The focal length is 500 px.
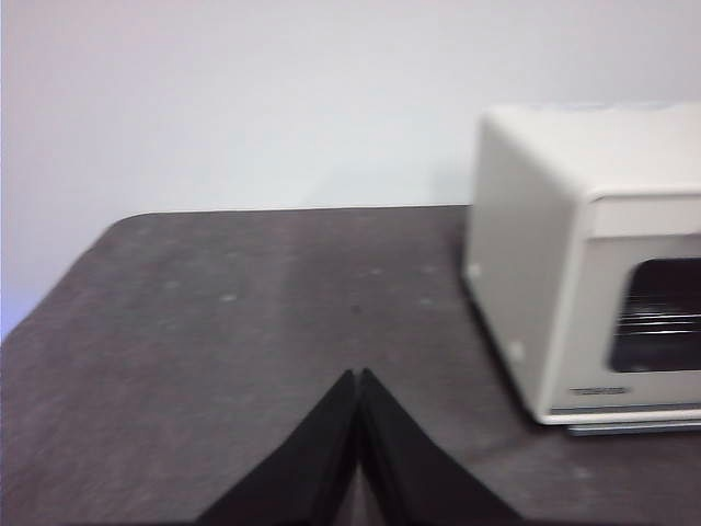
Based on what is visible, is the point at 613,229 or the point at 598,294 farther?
the point at 598,294

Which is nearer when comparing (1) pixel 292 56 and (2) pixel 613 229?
(2) pixel 613 229

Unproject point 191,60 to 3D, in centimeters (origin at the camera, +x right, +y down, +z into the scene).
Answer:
(-22.3, -27.0, 66.4)

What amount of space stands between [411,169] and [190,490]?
1.788ft

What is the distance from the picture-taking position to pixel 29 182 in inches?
28.77

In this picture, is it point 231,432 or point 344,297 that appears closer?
point 231,432

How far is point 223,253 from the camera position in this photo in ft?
2.134

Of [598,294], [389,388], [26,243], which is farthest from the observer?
[26,243]

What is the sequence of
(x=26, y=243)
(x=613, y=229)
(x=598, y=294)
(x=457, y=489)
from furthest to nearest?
(x=26, y=243) → (x=598, y=294) → (x=613, y=229) → (x=457, y=489)

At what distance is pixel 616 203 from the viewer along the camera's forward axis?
0.902ft

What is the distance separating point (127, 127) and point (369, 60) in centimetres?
35.0

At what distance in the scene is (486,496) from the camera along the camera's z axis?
0.068 m

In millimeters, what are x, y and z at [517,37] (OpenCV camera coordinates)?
(212, -303, 669)

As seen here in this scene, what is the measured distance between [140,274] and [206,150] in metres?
0.218

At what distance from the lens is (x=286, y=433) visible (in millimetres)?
386

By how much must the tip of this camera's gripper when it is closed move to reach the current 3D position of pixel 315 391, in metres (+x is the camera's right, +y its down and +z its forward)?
(-0.038, 0.080, 0.302)

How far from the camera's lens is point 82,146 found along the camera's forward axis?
2.333 ft

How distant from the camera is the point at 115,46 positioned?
65.1 centimetres

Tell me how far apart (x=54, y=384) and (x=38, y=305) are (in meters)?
0.150

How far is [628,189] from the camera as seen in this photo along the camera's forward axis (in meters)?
0.272

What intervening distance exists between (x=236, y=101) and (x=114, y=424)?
0.461 metres

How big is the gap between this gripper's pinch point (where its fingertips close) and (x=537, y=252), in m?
0.246

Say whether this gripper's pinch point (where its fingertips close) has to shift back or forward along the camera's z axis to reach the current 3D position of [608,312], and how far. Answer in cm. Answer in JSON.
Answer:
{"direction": "forward", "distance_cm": 19.2}

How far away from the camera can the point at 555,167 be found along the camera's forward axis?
0.309m

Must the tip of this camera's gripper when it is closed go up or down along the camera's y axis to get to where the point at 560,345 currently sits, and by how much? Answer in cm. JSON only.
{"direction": "down", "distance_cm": 2.4}

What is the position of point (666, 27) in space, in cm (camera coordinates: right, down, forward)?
(41.5, -31.9, 67.2)

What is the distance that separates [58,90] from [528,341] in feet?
2.222
